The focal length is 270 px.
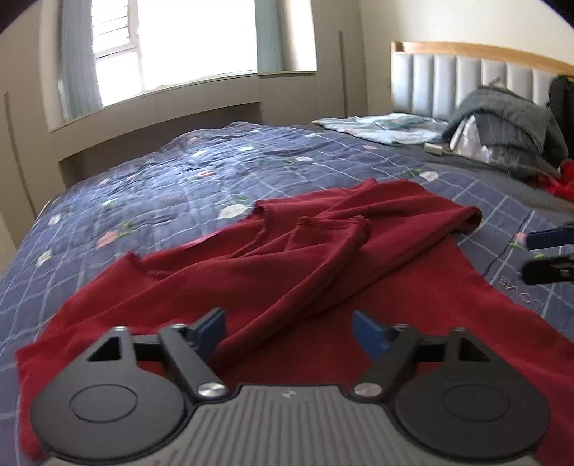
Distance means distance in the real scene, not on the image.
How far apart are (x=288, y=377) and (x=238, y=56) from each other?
8.081 ft

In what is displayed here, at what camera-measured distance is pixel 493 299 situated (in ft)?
0.512

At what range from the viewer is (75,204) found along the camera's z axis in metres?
0.560

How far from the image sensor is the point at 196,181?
0.525 metres

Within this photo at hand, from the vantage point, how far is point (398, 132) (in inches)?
33.16

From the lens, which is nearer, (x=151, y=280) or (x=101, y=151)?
(x=151, y=280)

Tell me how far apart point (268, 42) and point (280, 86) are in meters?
0.664

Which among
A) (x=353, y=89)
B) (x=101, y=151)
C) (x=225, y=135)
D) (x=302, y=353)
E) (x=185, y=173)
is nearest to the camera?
(x=302, y=353)

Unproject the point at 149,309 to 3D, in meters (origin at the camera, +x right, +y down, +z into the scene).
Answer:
(-0.113, 0.049, 0.190)

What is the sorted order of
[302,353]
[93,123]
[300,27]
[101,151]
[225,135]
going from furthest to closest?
[300,27] > [101,151] > [93,123] > [225,135] > [302,353]

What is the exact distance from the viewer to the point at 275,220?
27.7 centimetres

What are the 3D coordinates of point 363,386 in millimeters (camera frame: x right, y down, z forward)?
(19, 36, 62)

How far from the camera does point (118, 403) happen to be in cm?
4.6

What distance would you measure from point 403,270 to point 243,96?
1730mm

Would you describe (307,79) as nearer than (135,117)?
No

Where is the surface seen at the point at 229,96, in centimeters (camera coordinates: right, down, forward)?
(-39.0, -98.2, 149.2)

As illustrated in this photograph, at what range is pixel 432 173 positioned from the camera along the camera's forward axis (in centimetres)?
39.8

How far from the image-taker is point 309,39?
62.25 inches

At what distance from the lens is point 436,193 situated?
335 millimetres

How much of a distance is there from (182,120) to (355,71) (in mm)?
1458

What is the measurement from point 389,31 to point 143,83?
202.2 centimetres

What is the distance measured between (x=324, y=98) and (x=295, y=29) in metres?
0.700

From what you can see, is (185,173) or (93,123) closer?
(185,173)
